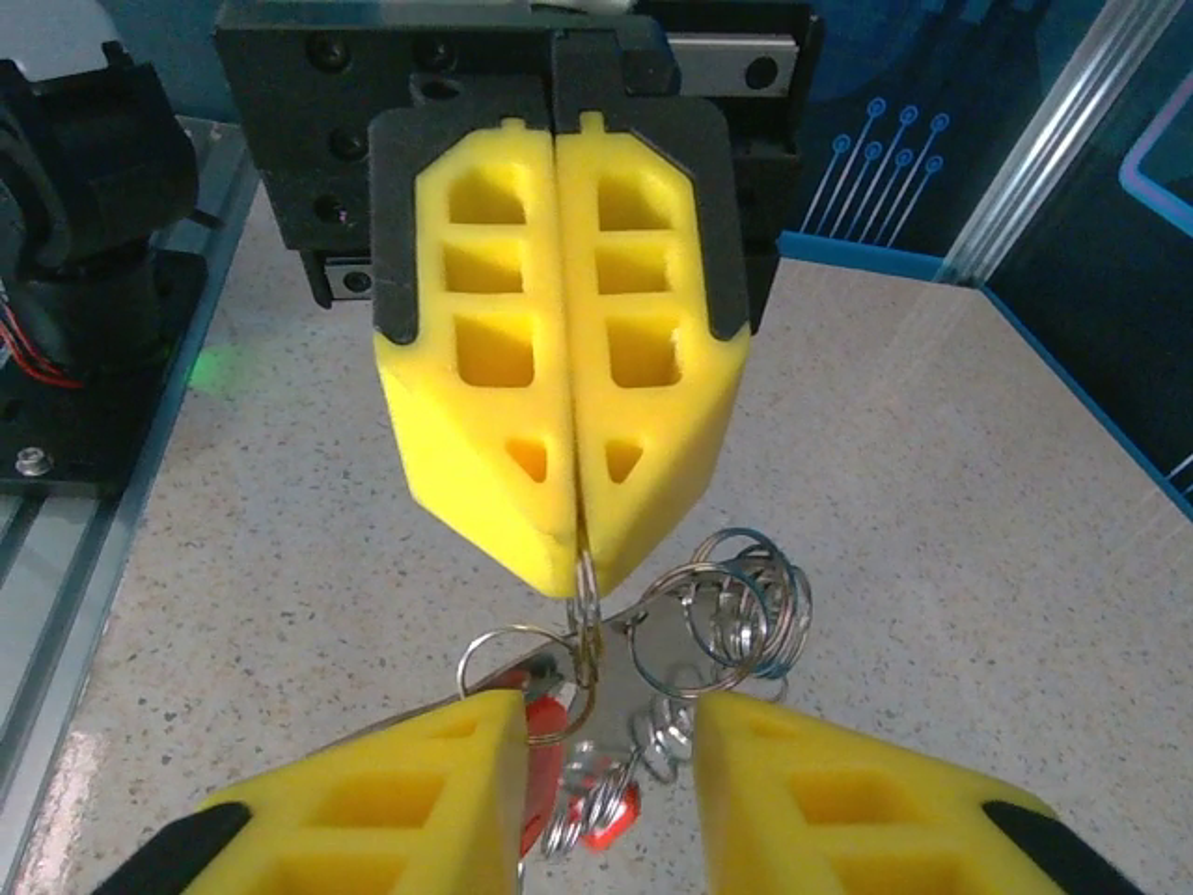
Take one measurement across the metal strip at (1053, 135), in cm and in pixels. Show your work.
Physical span ≈ 5.5 cm
Opposite edges: (1031, 120), (1077, 152)
Span in pixels = sqrt((1077 - 1031)^2 + (152 - 120)^2) = 56 px
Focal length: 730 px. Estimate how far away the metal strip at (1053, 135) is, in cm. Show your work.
Depth = focal length * physical span / span in pixels = 730 * 5.5 / 56 = 71.7 cm
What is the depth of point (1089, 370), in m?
0.70
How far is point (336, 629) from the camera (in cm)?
31.8
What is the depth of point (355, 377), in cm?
43.3
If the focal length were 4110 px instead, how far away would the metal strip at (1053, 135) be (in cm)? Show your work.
Depth = focal length * physical span / span in pixels = 4110 * 5.5 / 56 = 403.7 cm
